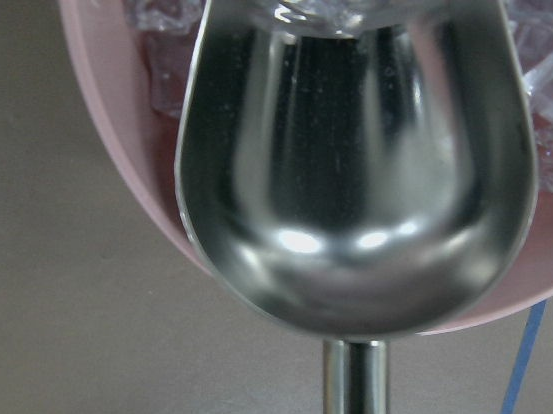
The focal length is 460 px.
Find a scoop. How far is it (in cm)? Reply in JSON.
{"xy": [356, 170], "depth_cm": 13.9}
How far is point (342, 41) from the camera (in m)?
0.149
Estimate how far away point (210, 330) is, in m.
0.249
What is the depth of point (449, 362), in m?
0.296
